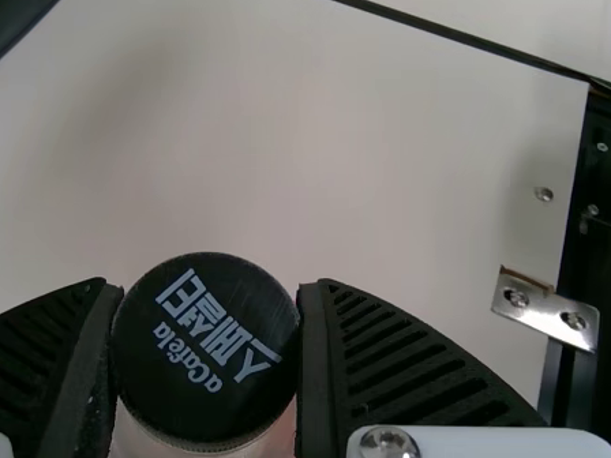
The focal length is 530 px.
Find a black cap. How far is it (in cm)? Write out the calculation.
Location: (203, 327)
Endpoints: (204, 252), (204, 449)
Apparent size = 449 - 252 = 197 px
Real size ≈ 4.0 cm
Distance = focal length * real size / apparent size = 530 * 4.0 / 197 = 10.8 cm
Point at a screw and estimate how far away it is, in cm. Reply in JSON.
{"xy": [516, 296], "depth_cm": 35.9}
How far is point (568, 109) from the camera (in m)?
0.452
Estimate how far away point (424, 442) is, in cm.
6.9
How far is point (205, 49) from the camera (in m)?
0.449
